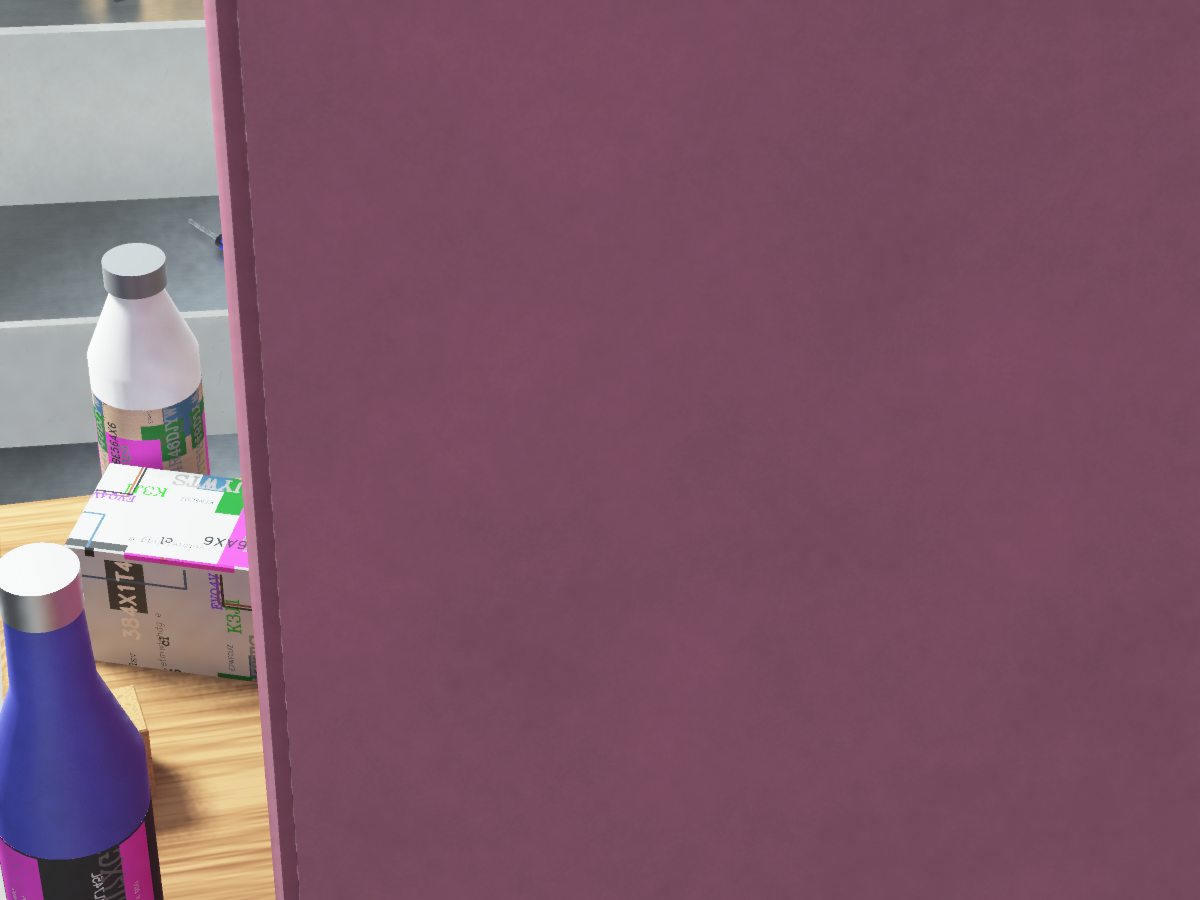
From the camera, how far is the bottle at column 145, row 370, in centimetres? 111.5
What's the depth of the spot at column 81, row 17 in this frame, in centimetres? 199.3
Which has the larger distance to the camera, the spot at column 169, row 380 or the spot at column 1066, row 566? spot at column 169, row 380
whats closer to the camera the spot at column 207, row 620 or the spot at column 96, row 475 spot at column 207, row 620
How far do you reckon the spot at column 478, row 494 is from the bottle at column 145, row 370, in centimetres? 68.6
